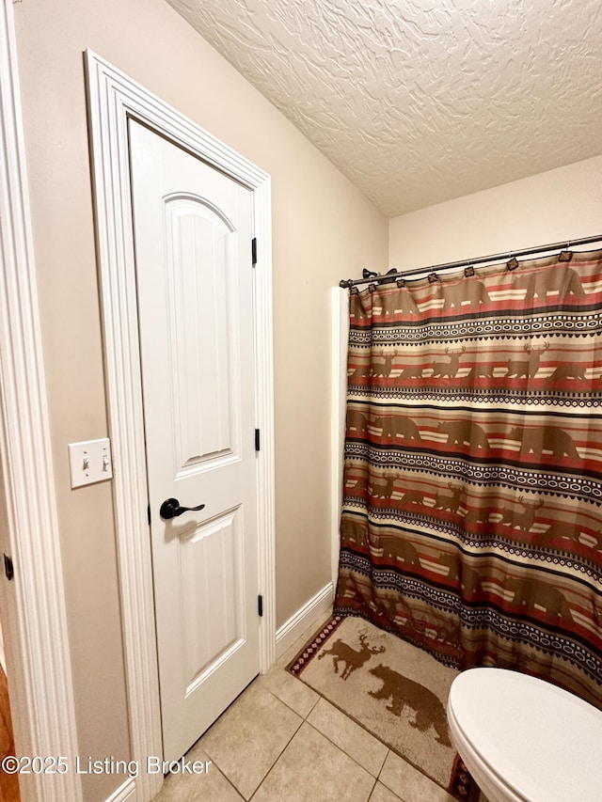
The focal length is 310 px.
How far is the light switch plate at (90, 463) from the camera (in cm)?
82.2
